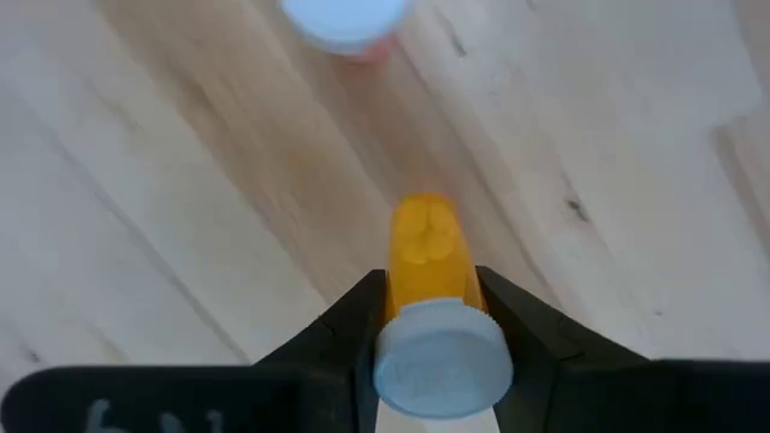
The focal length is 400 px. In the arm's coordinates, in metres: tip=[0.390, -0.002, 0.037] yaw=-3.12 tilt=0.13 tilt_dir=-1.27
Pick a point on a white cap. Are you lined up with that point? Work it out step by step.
White cap: pixel (439, 353)
Going straight down, the gripper lands at: (427, 285)
Error right in the image ≈ 0.000 m
Error up in the image ≈ 0.003 m
Image right, in the arm's axes = (cos(yaw), sin(yaw)) = (cos(-3.12), sin(-3.12)) = (-1.000, -0.022)
Image up, in the arm's axes = (-sin(yaw), cos(yaw)) = (0.022, -1.000)
Move = error right × image right + error up × image up = 0.000 × (-1.000, -0.022) + 0.003 × (0.022, -1.000) = (0.000, -0.003) m
Goal = tip + move = (0.390, -0.002) + (0.000, -0.003) = (0.390, -0.005) m
Length of the move = √(0.000² + (-0.003)²) = 0.003 m
Lined up (within 0.02 m)? 0.003 < 0.02, so yes
